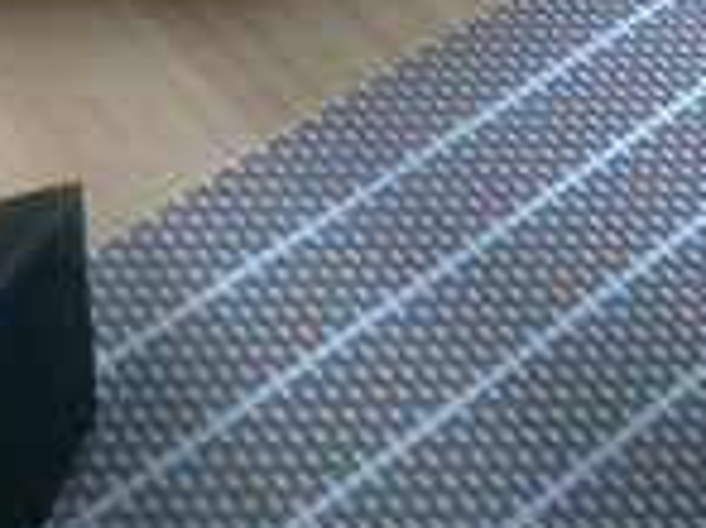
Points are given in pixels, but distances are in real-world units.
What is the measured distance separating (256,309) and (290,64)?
3.4 centimetres

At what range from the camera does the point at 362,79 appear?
0.127 m

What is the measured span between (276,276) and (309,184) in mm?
12

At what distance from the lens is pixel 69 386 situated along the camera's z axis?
3.36 inches

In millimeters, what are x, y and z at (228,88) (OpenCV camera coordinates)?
(-15, -21, 126)

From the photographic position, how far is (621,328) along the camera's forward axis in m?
0.113

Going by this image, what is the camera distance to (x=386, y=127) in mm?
124

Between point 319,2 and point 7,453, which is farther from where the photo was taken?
point 319,2

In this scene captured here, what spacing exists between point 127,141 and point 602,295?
0.188ft

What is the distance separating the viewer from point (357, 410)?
10.8 centimetres

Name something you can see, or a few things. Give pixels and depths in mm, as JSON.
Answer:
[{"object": "striped mat", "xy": [573, 357], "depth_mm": 111}]

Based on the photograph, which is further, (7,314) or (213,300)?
(213,300)

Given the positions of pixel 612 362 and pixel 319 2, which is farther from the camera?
pixel 319 2

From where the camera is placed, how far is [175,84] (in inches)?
4.98

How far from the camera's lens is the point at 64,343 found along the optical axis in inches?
3.26

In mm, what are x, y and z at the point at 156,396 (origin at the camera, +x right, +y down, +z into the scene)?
(-20, 14, 108)

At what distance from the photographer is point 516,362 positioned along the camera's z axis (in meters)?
0.111
